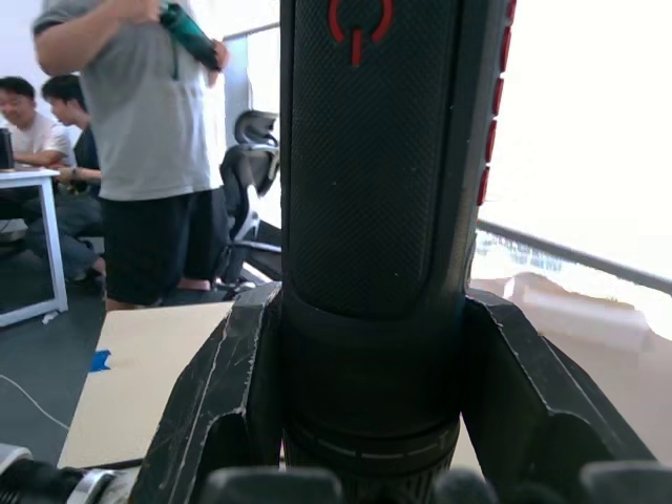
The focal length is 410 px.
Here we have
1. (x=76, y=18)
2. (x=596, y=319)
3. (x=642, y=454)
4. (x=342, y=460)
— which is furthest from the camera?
(x=76, y=18)

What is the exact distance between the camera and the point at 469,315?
79 mm

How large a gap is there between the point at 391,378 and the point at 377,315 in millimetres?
13

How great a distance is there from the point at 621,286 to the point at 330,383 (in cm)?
92.2

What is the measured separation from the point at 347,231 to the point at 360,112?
1.7 cm

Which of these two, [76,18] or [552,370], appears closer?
[552,370]

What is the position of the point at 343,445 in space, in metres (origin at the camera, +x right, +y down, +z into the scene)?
(0.001, 0.036, 0.076)

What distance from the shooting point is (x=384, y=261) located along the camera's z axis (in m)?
0.06

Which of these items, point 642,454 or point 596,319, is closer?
point 642,454

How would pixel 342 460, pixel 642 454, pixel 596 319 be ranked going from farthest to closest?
pixel 596 319 → pixel 342 460 → pixel 642 454

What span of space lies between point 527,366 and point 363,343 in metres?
0.03

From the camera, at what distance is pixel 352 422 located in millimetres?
74

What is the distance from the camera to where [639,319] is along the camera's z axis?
1.928 ft

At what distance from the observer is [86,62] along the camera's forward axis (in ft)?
3.23

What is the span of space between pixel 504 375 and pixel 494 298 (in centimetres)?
1.7

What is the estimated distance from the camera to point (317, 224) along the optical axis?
0.07 m

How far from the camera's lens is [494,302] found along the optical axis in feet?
0.25

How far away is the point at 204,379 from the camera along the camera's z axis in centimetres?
6.2

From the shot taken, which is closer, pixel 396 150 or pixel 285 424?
pixel 396 150

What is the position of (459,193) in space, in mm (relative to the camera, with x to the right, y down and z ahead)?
(18, -9, 62)

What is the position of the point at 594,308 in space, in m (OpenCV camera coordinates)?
(0.378, 0.084, 0.601)

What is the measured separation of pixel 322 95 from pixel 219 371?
0.04 meters

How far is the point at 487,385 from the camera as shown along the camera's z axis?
71 mm
